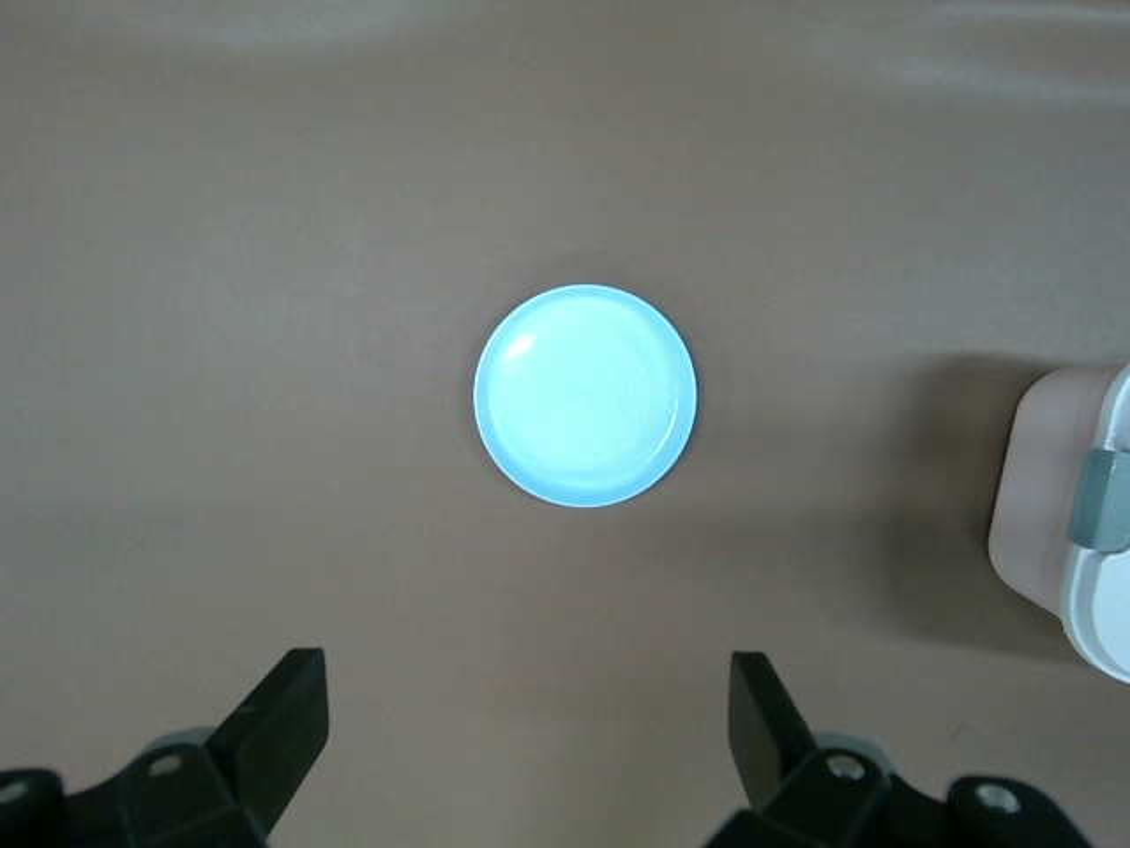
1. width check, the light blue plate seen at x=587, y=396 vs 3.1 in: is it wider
yes
